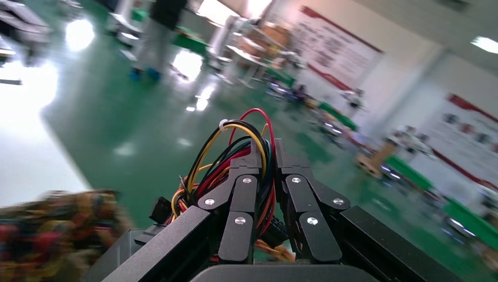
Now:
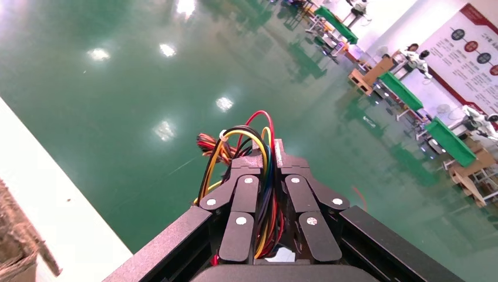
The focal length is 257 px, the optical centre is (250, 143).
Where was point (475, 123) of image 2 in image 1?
[495, 202]
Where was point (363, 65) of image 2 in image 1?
[369, 150]
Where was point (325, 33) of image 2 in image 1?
[328, 123]
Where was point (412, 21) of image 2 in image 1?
[406, 110]
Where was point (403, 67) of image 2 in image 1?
[407, 150]
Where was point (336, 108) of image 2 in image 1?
[347, 193]
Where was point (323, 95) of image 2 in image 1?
[334, 180]
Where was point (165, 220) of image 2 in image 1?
out of view
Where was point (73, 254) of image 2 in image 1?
out of view
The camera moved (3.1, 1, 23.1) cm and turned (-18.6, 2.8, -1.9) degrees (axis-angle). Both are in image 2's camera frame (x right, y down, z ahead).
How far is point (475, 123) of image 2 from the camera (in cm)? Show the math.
Same point in image 1: (495, 202)
Lens distortion: small
Corrected for the turn = (495, 202) rotated by (18.6, -2.8, 1.9) degrees = (466, 124)
Disparity in x = 466 - 475 = -9 px, too small to triangulate
Depth by eye ≈ 439.4 cm
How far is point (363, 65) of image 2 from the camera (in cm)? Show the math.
Same point in image 1: (369, 150)
Lens distortion: small
Corrected for the turn = (369, 150) rotated by (18.6, -2.8, 1.9) degrees = (360, 69)
Disparity in y = 69 - 65 = 4 px, too small to triangulate
Depth by eye ≈ 485.1 cm
